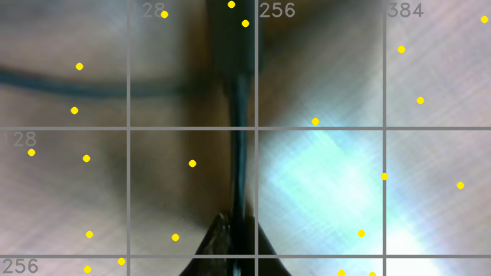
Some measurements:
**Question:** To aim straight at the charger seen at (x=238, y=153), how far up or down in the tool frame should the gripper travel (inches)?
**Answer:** 1.2 up

